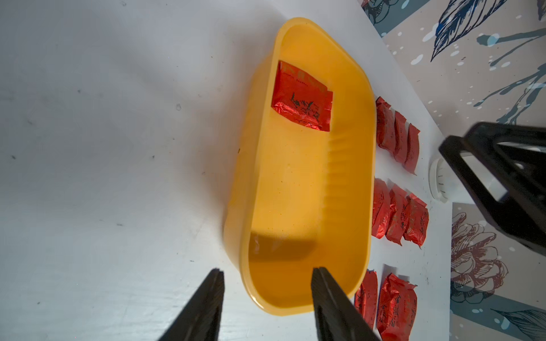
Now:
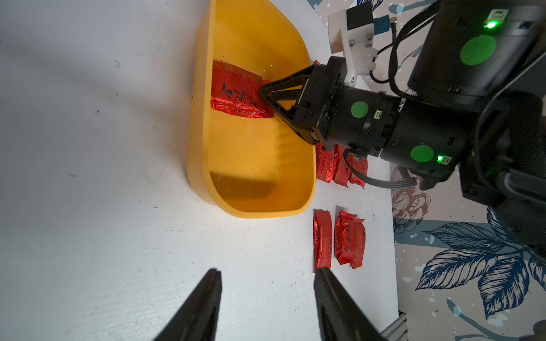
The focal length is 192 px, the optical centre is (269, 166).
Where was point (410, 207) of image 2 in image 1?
[475, 273]
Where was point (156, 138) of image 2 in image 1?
[203, 184]
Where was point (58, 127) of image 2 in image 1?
[114, 174]
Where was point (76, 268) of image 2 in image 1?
[105, 326]
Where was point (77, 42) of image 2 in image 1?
[145, 87]
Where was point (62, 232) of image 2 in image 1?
[99, 285]
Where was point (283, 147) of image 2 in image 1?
[334, 199]
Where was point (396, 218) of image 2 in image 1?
[455, 282]
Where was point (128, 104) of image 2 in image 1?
[181, 149]
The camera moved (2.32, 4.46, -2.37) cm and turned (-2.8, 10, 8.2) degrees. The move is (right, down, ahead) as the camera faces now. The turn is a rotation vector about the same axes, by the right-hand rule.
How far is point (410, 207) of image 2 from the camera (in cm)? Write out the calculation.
Same point in image 1: (475, 273)
Lens distortion: small, but non-square pixels can throw off triangulation
Estimated depth ~ 73.5 cm
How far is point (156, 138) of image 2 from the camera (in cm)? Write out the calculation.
Same point in image 1: (203, 184)
Lens distortion: small
Without the rotation = (203, 184) rotated by (2.8, -10, -8.2) degrees = (166, 188)
Parallax in y = 188 - 138 = 50 px
Pixels from centre = 188 - 166 = 22 px
Depth = (focal length * move down - pixels from centre * move ahead) / parallax = (192 * 4.46 - 22 * (-2.37)) / 50 = (856.32 - (-52.14)) / 50 = 908.46 / 50 = 18.2 cm
